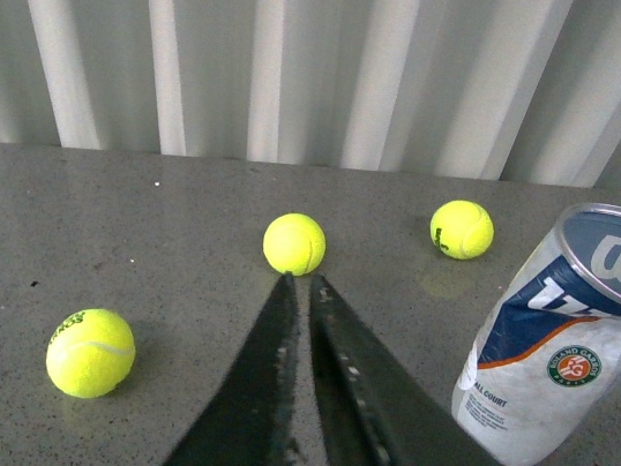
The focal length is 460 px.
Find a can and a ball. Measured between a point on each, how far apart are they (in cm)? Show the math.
Can: pixel (546, 351), depth: about 28.1 cm
Ball: pixel (91, 351), depth: about 34.9 cm
Gap across the image: about 30.5 cm
Depth gap = 34.9 - 28.1 = 6.8 cm
Distance = sqrt(gap across the image^2 + depth gap^2) = sqrt(30.5^2 + 6.8^2) = 31.2 cm
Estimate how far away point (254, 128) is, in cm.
68.8
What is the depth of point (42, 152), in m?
0.702
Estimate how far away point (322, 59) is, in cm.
63.3
